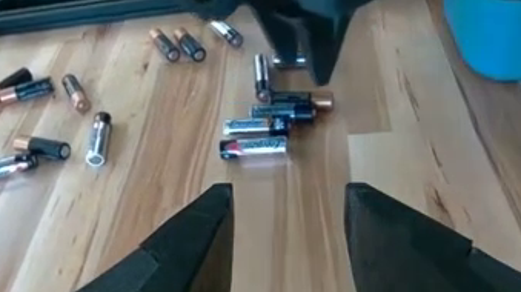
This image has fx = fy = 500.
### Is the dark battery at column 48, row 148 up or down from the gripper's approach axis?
down

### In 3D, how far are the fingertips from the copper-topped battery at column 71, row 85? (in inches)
15.6in

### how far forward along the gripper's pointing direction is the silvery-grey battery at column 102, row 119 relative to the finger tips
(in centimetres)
28.9cm

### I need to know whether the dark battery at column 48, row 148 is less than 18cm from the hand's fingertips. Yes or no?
no

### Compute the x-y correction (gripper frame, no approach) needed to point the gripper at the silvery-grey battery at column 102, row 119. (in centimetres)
left: 13.4cm, down: 8.3cm

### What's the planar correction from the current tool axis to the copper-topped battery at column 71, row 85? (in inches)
left: 7.0in, down: 2.8in

